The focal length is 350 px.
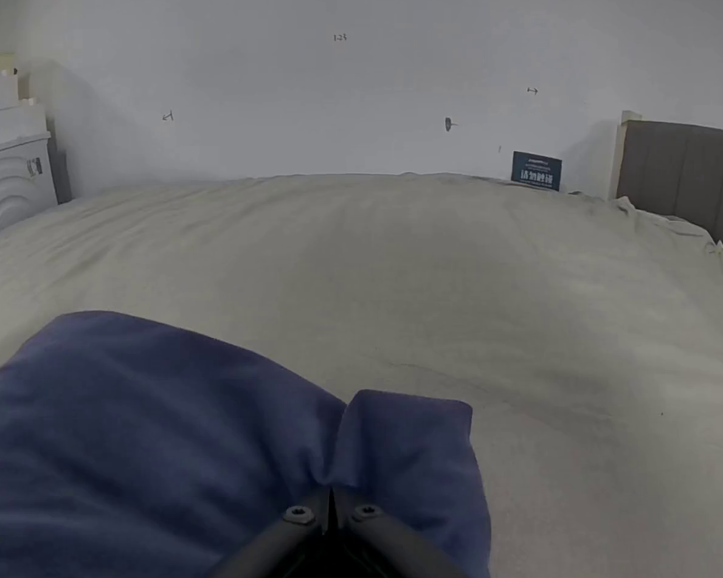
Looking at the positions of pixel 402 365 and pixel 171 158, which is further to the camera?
pixel 171 158

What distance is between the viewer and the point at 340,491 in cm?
9.2

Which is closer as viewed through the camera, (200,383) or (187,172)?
(200,383)

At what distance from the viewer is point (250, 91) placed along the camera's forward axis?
1.023 metres

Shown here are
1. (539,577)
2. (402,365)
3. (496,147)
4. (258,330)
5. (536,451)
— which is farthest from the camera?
(496,147)

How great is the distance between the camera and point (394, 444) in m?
0.104

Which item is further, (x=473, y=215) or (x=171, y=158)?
(x=171, y=158)

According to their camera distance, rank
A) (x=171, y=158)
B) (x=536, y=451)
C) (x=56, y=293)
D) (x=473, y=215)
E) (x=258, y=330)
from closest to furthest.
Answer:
(x=536, y=451) < (x=258, y=330) < (x=56, y=293) < (x=473, y=215) < (x=171, y=158)

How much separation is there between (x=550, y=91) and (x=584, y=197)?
377mm

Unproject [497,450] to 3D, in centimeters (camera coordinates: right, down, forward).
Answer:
(6.2, 7.0, 13.5)

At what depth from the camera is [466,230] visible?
422 millimetres

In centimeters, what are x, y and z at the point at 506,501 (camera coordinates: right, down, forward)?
(6.0, 8.2, 11.3)

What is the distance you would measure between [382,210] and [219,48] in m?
1.001

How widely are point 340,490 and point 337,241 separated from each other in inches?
11.52

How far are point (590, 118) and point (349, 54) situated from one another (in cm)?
80.8

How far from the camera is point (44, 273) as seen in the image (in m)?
0.319

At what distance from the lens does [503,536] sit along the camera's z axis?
0.324 ft

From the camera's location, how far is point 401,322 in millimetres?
225

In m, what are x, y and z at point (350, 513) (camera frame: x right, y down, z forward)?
(-0.002, 0.057, 0.076)

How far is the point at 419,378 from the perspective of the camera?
0.576ft

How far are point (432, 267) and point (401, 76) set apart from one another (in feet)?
3.063

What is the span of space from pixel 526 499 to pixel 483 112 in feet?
3.731

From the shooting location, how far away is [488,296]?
0.263 metres
